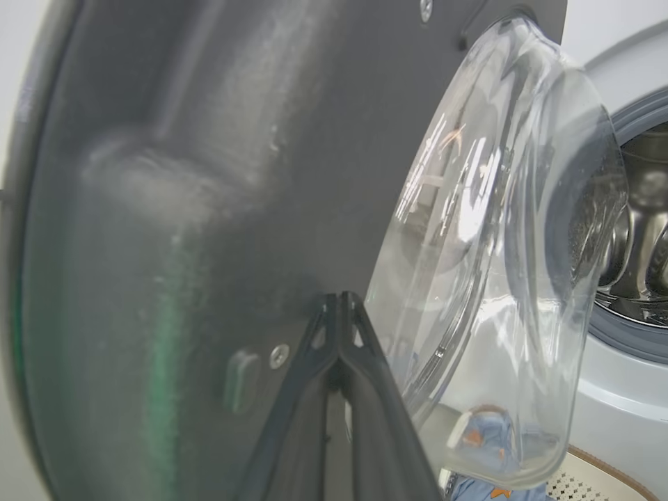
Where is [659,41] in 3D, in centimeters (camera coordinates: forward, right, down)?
(27.2, 28.9, -18.6)

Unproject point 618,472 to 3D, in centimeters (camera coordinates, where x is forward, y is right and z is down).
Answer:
(42.3, 37.5, 29.4)

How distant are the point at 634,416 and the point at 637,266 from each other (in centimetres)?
33.2

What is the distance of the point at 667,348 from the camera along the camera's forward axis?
0.382 m

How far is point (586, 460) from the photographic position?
0.443m

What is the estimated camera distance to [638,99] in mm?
305

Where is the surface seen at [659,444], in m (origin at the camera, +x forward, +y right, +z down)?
(0.407, 0.419, 0.251)

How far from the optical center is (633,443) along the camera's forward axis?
426mm

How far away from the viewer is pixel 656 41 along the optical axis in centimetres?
27.3

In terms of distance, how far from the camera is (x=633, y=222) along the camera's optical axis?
1.930 ft

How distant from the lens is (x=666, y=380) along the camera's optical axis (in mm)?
395

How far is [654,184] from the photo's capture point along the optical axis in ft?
1.821

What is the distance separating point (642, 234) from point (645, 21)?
467 mm

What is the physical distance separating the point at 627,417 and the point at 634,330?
0.117 metres

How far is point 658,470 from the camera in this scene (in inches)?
16.51
